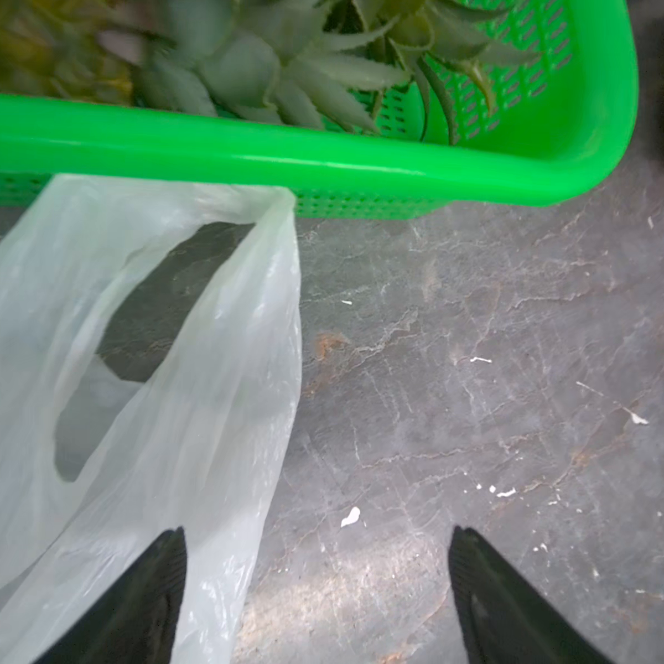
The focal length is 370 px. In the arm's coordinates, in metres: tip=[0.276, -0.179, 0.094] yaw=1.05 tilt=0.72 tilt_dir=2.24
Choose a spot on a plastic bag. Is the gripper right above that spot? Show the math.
Plastic bag: pixel (19, 404)
Spot straight below the gripper: (262, 486)
Gap right in the image ≈ -0.086 m
Gap up in the image ≈ 0.035 m
Image right, in the arm's axes = (cos(yaw), sin(yaw)) = (cos(1.05), sin(1.05)) = (0.498, 0.867)
Image up, in the arm's axes = (-sin(yaw), cos(yaw)) = (-0.867, 0.498)
Move = gap right × image right + gap up × image up = -0.086 × (0.498, 0.867) + 0.035 × (-0.867, 0.498) = (-0.073, -0.057) m
New position = tip + move = (0.276, -0.179) + (-0.073, -0.057) = (0.203, -0.236) m
Distance to move = √((-0.073)² + (-0.057)²) = 0.093 m
Lined up (within 0.02 m)? 0.093 ≥ 0.02, so no
